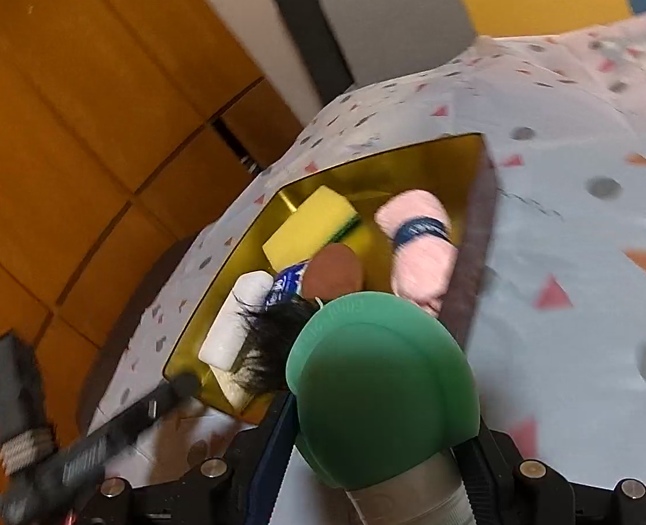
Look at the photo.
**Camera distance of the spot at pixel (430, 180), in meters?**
Approximately 0.345 meters.

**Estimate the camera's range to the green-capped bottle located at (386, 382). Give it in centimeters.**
Looks like 9.3 centimeters.

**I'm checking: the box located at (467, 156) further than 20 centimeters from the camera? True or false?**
true

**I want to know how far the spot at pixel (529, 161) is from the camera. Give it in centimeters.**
I'd estimate 29.9 centimeters.

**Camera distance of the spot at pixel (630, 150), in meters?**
0.229 meters from the camera.

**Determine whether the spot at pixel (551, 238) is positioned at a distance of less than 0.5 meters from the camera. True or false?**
true

